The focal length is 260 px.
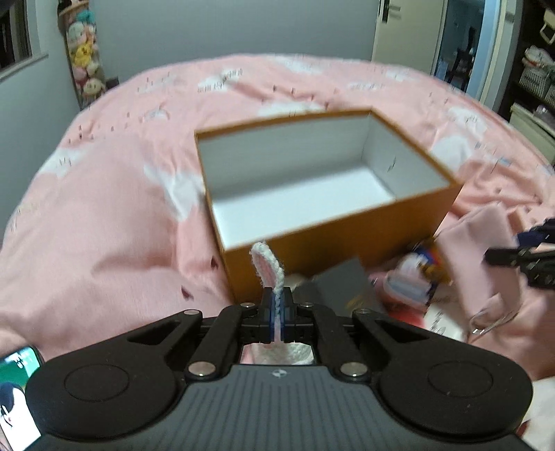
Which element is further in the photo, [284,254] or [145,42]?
[145,42]

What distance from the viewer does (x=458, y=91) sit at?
2.959ft

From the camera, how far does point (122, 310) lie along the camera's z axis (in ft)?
0.514

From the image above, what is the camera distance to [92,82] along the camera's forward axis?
1.399 meters

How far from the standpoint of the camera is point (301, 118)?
372mm

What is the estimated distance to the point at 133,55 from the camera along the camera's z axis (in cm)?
150.3

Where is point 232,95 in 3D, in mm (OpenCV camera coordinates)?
(-145, -423, 719)

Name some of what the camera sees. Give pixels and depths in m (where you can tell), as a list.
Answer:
- phone (17, 392)
- open orange box (347, 239): 0.251 m

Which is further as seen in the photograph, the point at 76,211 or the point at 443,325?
the point at 443,325

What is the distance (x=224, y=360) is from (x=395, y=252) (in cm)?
31.9

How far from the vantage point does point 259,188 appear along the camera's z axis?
423mm

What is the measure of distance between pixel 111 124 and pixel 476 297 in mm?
879

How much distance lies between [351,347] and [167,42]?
2.309 meters

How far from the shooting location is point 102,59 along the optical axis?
140.7 centimetres

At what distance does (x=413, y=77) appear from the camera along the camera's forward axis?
3.368 feet

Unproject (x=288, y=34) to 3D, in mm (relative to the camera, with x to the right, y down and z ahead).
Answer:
(81, -1642, 1702)

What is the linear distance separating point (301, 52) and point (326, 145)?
6.514ft

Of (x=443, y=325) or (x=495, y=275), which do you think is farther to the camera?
(x=443, y=325)
